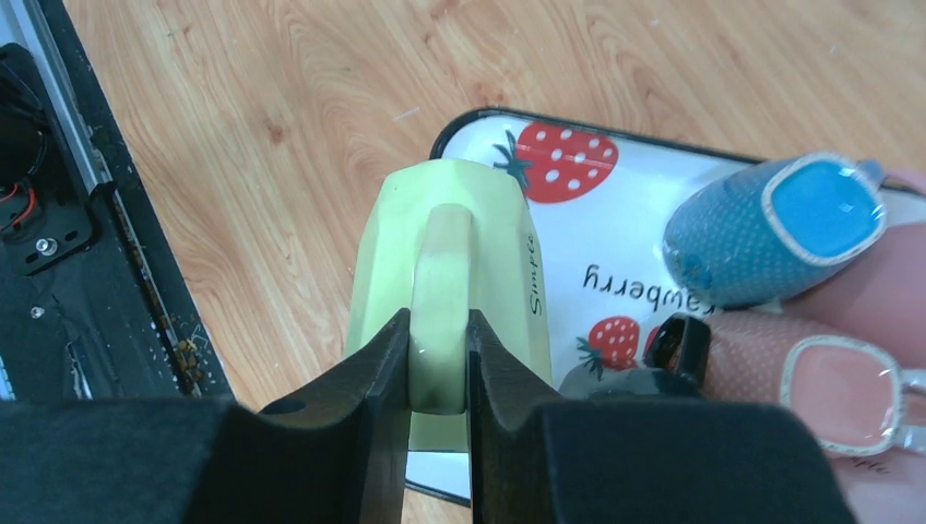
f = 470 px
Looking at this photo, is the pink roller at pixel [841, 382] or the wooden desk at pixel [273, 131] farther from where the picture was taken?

wooden desk

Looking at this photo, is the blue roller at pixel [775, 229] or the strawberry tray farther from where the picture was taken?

strawberry tray

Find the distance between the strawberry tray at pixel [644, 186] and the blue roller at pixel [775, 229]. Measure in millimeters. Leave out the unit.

120

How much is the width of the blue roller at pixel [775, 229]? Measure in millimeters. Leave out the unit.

72

